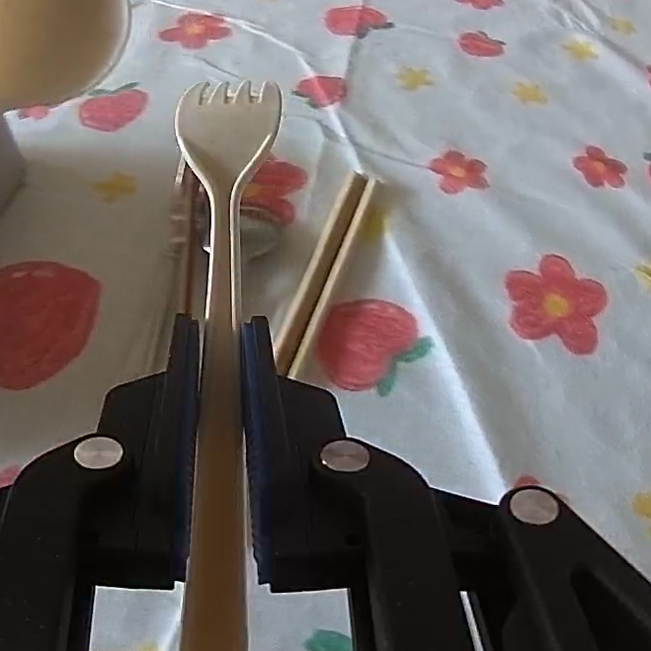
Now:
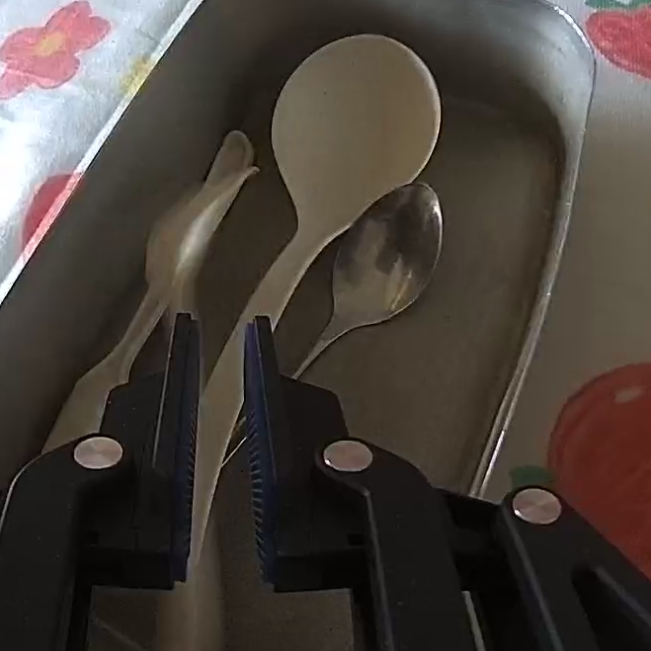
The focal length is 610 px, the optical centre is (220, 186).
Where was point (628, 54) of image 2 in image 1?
[94, 119]
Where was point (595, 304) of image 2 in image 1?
[14, 236]
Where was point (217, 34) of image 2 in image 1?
out of view
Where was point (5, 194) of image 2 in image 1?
out of view
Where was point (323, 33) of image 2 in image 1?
out of view
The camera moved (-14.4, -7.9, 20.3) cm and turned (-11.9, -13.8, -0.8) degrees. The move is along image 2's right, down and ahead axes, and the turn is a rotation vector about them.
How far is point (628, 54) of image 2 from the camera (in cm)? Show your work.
Match in image 1: (94, 119)
Lens distortion: too large to triangulate
Estimated depth: about 19.3 cm
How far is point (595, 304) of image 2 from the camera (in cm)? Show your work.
Match in image 1: (14, 236)
Lens distortion: too large to triangulate
Estimated depth: about 15.2 cm
